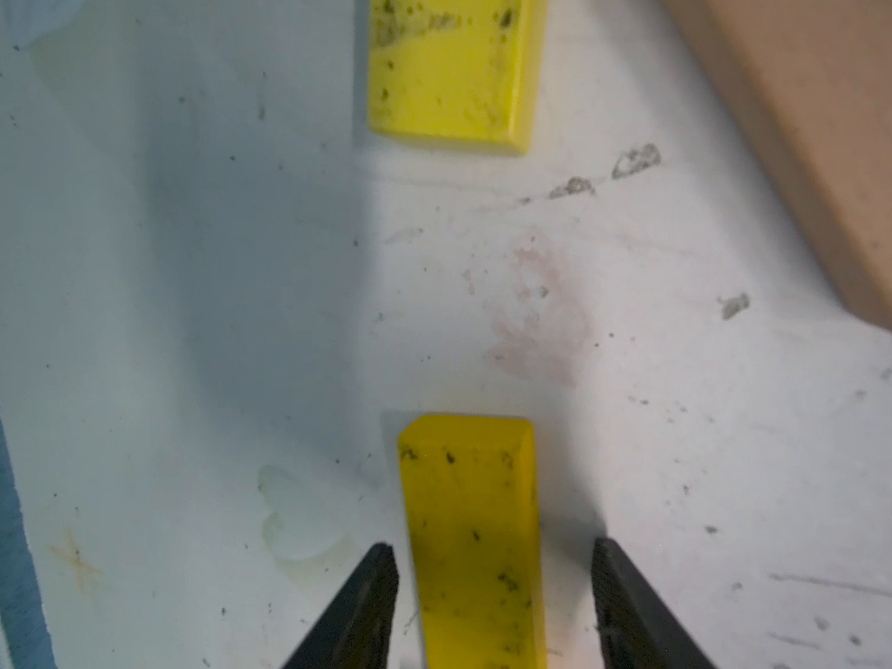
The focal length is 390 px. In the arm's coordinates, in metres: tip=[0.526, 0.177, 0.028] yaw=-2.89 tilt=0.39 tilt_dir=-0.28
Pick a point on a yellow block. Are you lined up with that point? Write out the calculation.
Yellow block: at (458, 24)
Going straight down, the gripper lands at: (487, 556)
Offset right in the picture: about -0.005 m
Offset up in the picture: about 0.104 m
Picture right, in the arm's axes = (cos(yaw), sin(yaw)) = (cos(-2.89), sin(-2.89)) = (-0.969, -0.249)
Picture up, in the arm's axes = (-sin(yaw), cos(yaw)) = (0.249, -0.969)
Move = offset right * picture right + offset up * picture up = -0.005 * (-0.969, -0.249) + 0.104 * (0.249, -0.969) = (0.031, -0.100) m
Goal = tip + move = (0.526, 0.177) + (0.031, -0.100) = (0.557, 0.077) m
Length of the move = sqrt(0.031^2 + (-0.100)^2) = 0.105 m
Lined up (within 0.02 m)? 0.105 >= 0.02, so no
